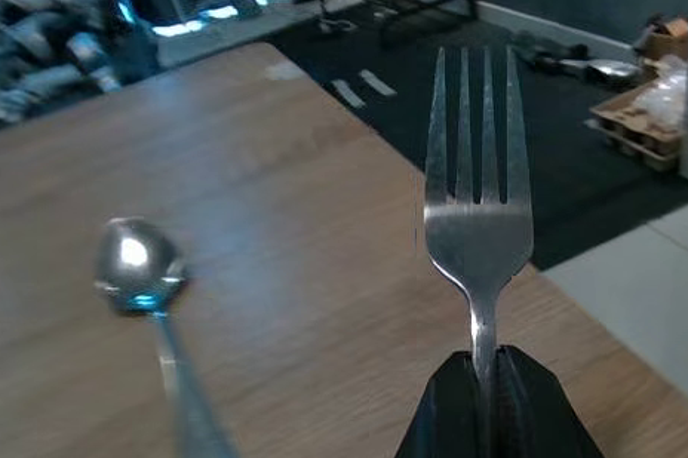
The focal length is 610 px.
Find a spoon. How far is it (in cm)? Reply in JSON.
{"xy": [141, 269], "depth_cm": 28.4}
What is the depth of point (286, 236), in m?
0.305
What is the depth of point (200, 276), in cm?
29.5
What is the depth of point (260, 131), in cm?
42.0
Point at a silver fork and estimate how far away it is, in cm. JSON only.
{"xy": [478, 240], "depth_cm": 12.2}
